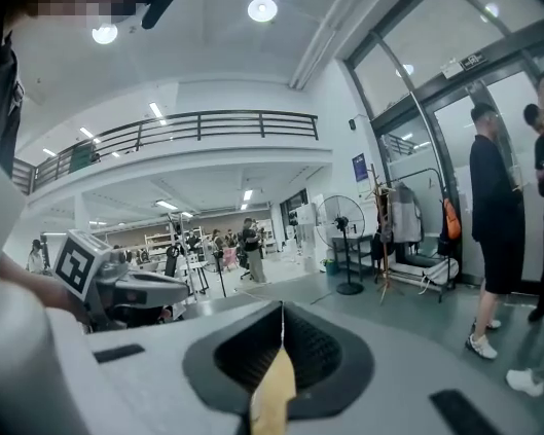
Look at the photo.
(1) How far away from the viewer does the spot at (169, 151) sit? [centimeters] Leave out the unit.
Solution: 229.5
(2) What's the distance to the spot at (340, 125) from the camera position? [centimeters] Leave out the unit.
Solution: 270.1
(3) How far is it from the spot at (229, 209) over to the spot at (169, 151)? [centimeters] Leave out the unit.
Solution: 299.7
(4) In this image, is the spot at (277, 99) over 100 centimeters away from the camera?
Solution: yes
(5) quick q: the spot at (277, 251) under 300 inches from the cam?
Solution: yes
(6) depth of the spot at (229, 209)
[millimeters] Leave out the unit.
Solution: 5156
